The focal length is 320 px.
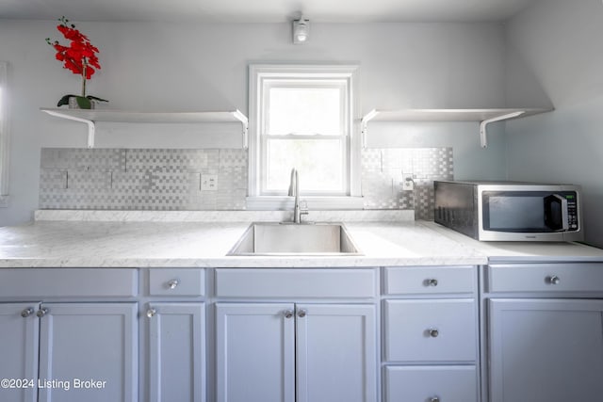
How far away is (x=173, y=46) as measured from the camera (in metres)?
2.07

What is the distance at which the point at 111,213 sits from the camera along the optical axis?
2039mm

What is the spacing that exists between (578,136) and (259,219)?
69.8 inches

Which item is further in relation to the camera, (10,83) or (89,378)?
(10,83)

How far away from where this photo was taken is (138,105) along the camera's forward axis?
205 cm

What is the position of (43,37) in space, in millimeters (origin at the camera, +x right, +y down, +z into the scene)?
(-1676, -1066, 2061)

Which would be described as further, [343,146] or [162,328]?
[343,146]

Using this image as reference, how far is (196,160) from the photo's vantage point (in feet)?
6.84

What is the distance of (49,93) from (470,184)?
259 centimetres

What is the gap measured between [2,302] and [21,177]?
118 cm

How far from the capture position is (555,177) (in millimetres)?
1699

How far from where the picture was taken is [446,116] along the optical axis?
1.94m

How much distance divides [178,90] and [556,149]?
224 cm

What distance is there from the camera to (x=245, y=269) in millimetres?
1245

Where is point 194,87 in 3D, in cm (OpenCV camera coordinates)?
(-70, -74, 207)

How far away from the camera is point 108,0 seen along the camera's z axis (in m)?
1.85

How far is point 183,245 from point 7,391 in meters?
0.84

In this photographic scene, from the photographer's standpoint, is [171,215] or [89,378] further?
[171,215]

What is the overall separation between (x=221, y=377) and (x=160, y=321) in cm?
32

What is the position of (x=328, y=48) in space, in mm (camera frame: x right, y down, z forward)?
(177, -1007, 2090)

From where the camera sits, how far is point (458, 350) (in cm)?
126
